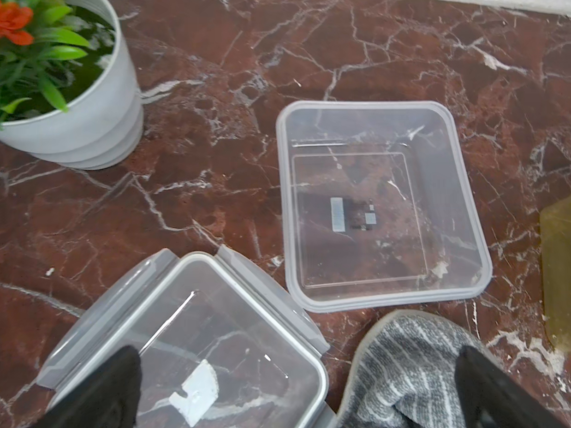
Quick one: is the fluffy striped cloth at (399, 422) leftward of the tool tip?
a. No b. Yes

a

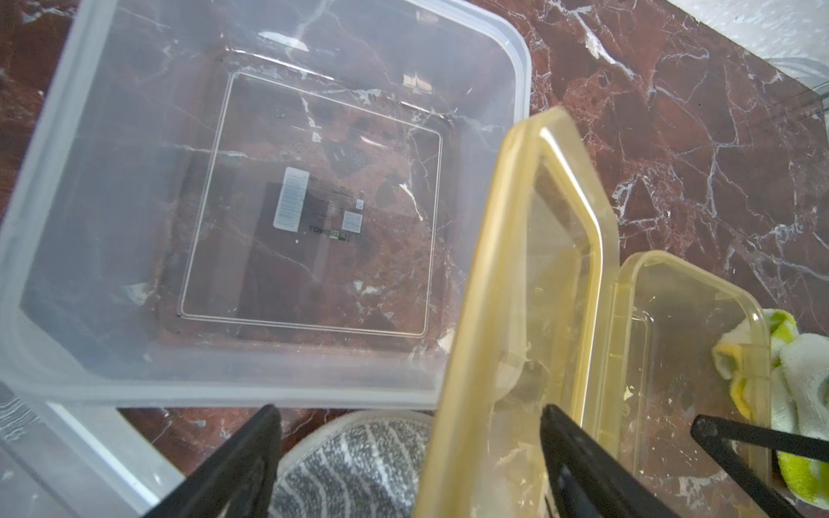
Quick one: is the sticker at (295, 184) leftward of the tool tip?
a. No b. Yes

b

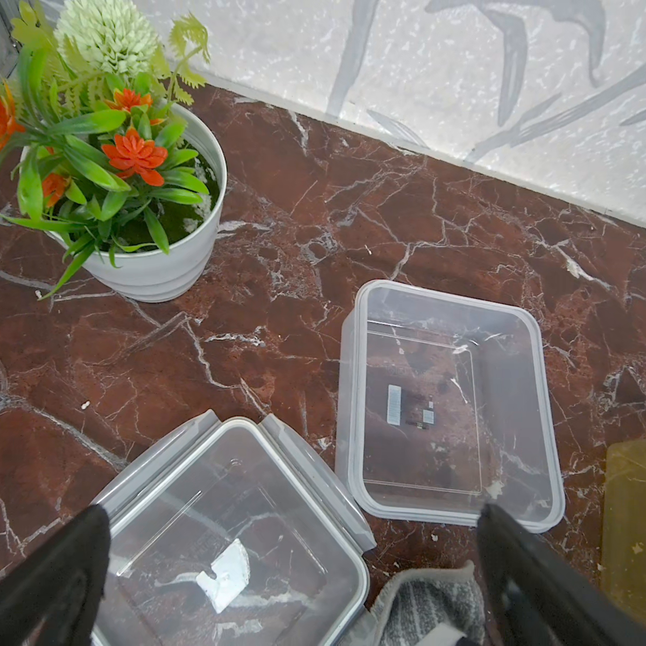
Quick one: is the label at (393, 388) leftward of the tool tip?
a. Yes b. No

b

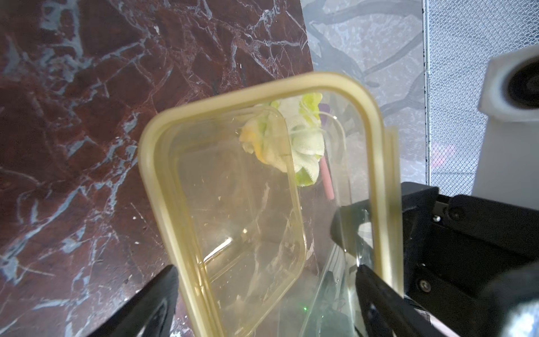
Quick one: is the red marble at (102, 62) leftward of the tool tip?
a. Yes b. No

a

